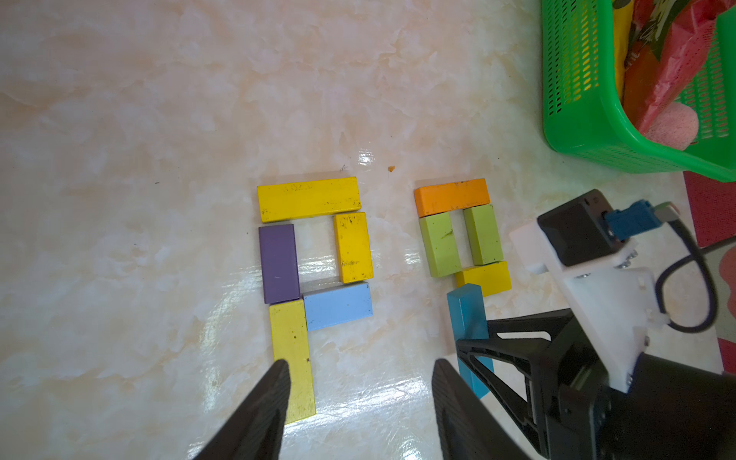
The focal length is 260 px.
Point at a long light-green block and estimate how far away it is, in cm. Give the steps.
Location: (441, 246)
Edge pixels: (425, 248), (455, 241)
Span in the image = √((455 − 425)² + (248 − 241)²) = 31 px
Physical span ≈ 3.3 cm
Distance = focal length × physical span / span in the image = 260 × 3.3 / 31 = 27.7 cm
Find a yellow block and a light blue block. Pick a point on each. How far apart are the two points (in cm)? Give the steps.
Yellow block: at (297, 200), depth ≈ 22.8 cm
Light blue block: at (335, 305), depth ≈ 22.7 cm
Offset across the image ≈ 9.3 cm
Depth offset = 22.8 − 22.7 = 0.1 cm
Distance = √(offset across the image² + depth offset²) = √(9.3² + 0.1²) = 9.3 cm
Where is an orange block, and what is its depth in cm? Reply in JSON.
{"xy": [458, 195], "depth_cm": 28.0}
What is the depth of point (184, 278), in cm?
20.9
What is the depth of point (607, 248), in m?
0.128
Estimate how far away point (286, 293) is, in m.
0.216
